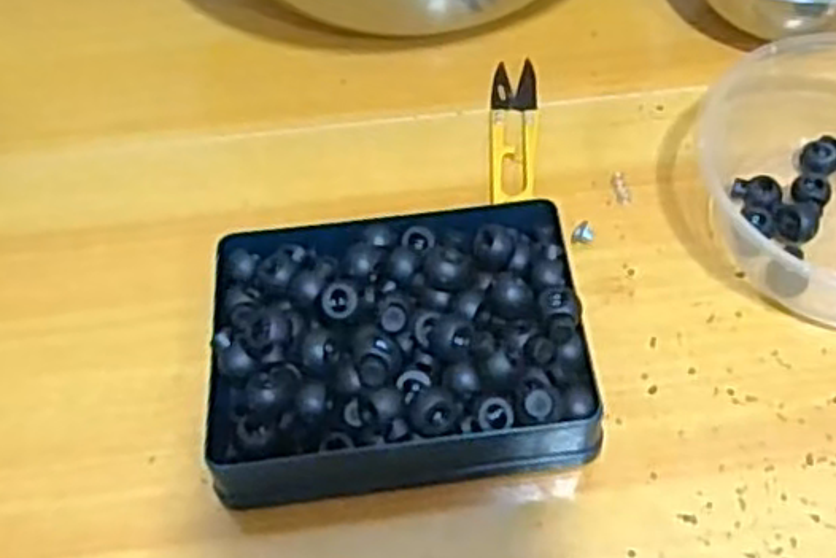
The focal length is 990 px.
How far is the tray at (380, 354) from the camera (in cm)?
39.8
